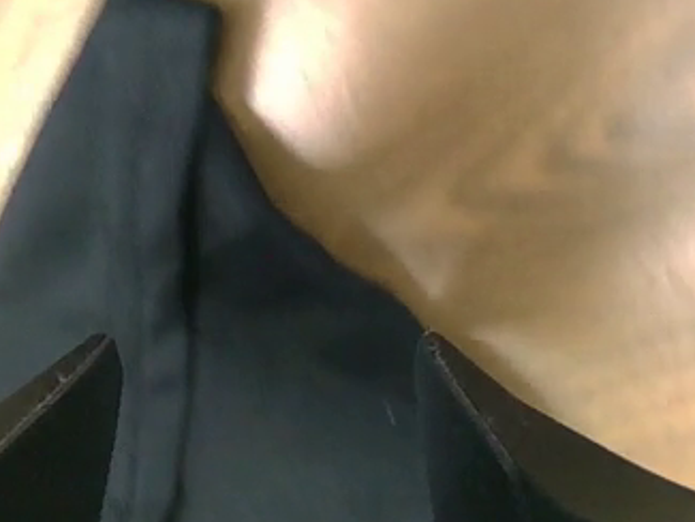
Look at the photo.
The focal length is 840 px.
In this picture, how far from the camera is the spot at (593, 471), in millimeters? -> 88 millimeters
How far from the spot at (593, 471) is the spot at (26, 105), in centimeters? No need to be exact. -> 13 centimeters
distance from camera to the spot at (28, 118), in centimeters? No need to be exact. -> 16 centimeters
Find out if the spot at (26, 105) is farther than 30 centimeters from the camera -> No
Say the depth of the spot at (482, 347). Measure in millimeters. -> 161 millimeters
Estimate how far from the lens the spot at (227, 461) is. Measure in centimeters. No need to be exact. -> 18 centimeters
